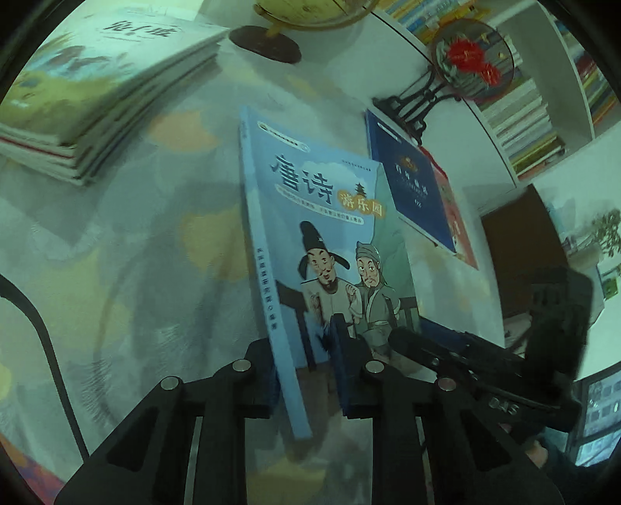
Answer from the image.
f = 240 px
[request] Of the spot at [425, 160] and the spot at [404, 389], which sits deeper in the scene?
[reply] the spot at [425, 160]
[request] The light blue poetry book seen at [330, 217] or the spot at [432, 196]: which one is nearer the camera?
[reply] the light blue poetry book seen at [330, 217]
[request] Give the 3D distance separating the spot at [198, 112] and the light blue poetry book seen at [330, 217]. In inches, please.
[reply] 5.3 inches
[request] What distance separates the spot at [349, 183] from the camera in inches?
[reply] 8.0 inches
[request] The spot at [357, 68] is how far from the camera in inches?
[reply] 14.9 inches
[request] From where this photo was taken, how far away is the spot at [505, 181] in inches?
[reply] 20.4 inches
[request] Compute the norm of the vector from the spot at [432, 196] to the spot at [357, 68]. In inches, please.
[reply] 12.7 inches
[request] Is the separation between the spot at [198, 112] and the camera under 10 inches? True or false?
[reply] true
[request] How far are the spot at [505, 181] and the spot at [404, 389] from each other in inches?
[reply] 31.0 inches
